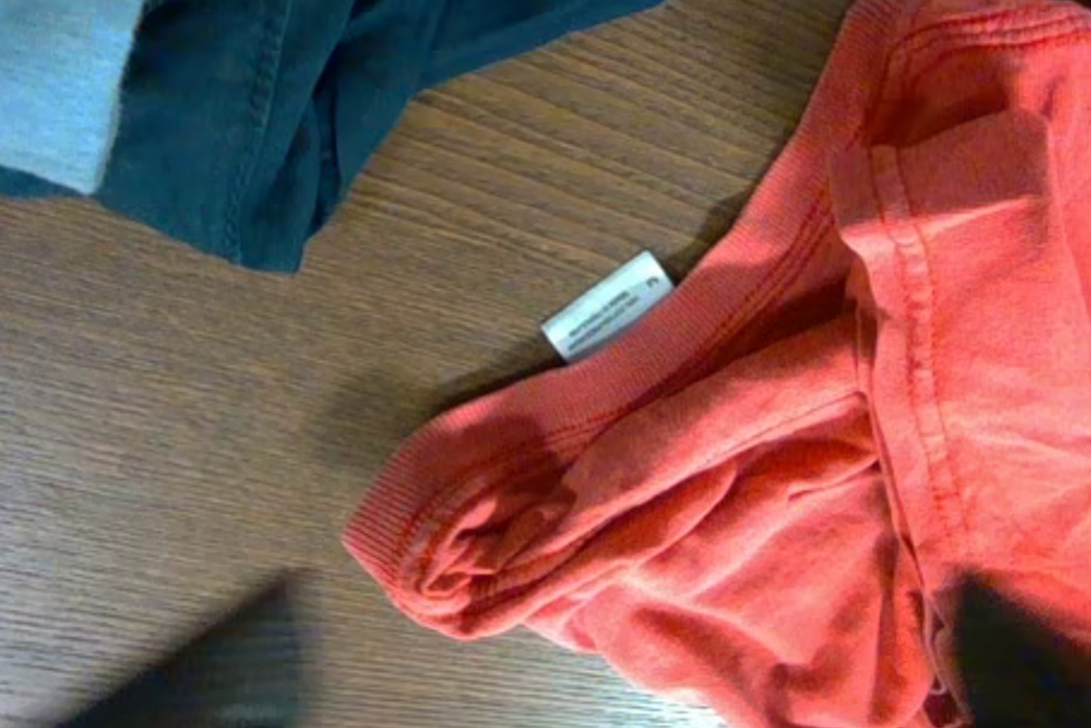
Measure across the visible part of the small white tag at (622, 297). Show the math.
Physical size ≈ 3.3 cm
Edge pixels: (556, 346), (661, 269)
Size in the image = sqrt((661 - 556)^2 + (346 - 269)^2) = 130 px
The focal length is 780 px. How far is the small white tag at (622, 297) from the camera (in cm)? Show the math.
Depth = focal length * physical size / size in the image = 780 * 3.3 / 130 = 19.8 cm
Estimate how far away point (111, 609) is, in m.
0.194
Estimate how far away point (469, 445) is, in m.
0.193
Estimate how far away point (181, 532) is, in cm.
19.2
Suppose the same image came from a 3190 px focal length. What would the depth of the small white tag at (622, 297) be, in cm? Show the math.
Depth = focal length * physical size / size in the image = 3190 * 3.3 / 130 = 81.0 cm
